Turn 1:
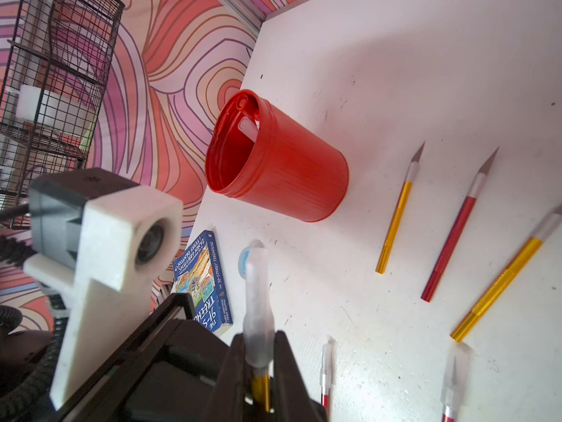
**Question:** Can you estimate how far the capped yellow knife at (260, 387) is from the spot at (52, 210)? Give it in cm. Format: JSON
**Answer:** {"value_cm": 9.5}

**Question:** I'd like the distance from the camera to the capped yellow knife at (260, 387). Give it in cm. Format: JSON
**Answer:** {"value_cm": 8.9}

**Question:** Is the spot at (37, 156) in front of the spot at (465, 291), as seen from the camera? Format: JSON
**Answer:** {"value": false}

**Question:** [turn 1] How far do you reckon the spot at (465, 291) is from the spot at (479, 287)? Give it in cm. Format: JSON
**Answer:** {"value_cm": 1.1}

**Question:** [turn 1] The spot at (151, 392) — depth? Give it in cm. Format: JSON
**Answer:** {"value_cm": 9.4}

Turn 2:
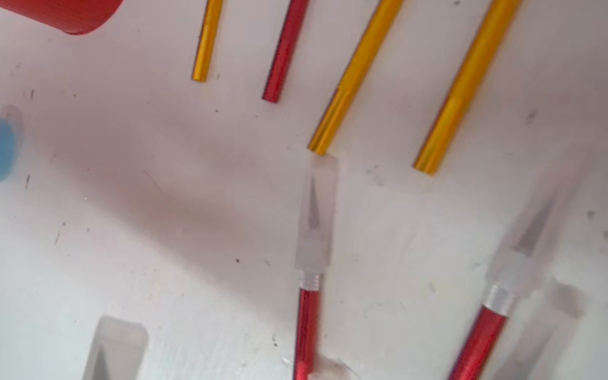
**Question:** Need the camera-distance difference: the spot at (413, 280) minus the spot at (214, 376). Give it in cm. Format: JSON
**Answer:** {"value_cm": -3.3}

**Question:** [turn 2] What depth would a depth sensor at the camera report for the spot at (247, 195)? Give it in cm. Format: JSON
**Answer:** {"value_cm": 24.4}

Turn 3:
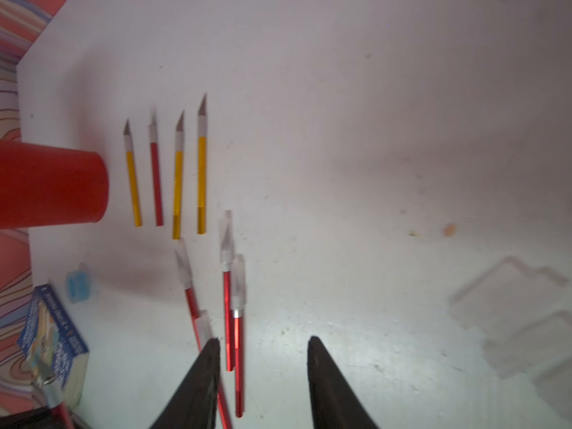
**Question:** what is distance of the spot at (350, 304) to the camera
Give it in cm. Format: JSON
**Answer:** {"value_cm": 18.7}

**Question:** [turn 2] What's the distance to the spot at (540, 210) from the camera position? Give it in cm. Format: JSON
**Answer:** {"value_cm": 19.8}

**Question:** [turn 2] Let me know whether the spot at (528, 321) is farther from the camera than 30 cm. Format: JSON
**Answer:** {"value": false}

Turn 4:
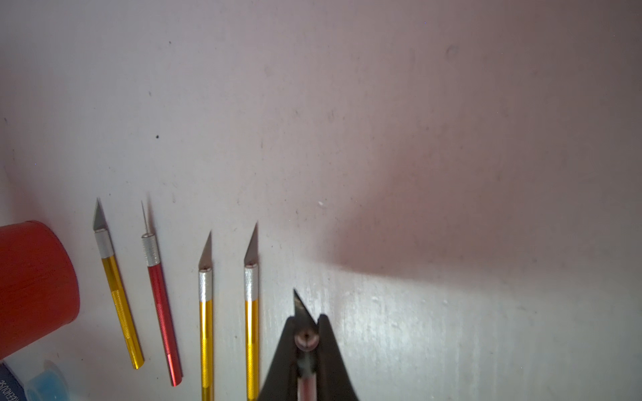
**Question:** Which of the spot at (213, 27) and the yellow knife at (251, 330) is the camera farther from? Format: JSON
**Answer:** {"value": "yellow knife at (251, 330)"}

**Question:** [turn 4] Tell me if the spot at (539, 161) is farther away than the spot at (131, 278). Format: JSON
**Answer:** {"value": false}

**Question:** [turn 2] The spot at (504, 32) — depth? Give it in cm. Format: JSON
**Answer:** {"value_cm": 20.3}

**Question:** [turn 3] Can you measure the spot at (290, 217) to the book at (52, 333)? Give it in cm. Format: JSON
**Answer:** {"value_cm": 52.0}

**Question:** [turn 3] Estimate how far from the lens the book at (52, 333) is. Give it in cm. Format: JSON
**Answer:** {"value_cm": 40.5}

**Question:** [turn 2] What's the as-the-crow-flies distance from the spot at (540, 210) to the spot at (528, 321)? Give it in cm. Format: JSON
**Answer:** {"value_cm": 3.4}

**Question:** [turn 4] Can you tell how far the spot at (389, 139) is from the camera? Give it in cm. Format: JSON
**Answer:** {"value_cm": 9.8}

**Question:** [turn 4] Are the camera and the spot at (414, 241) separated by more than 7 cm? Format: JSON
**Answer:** {"value": true}

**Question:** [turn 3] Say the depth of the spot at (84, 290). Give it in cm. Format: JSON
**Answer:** {"value_cm": 37.5}

